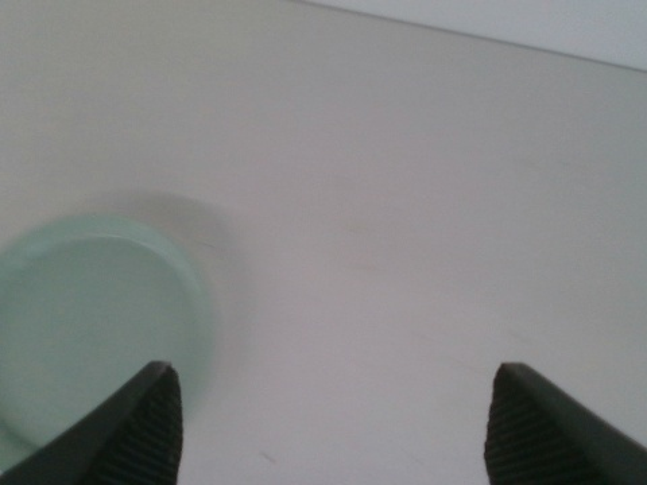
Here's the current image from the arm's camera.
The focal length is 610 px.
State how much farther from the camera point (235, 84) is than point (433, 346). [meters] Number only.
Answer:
0.07
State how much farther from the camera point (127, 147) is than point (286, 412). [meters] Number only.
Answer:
0.07
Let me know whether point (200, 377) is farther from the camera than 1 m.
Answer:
no
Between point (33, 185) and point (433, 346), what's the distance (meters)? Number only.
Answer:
0.34
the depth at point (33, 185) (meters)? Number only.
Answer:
0.48
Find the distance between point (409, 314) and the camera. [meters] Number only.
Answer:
0.44
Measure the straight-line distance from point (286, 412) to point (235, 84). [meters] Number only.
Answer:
0.26
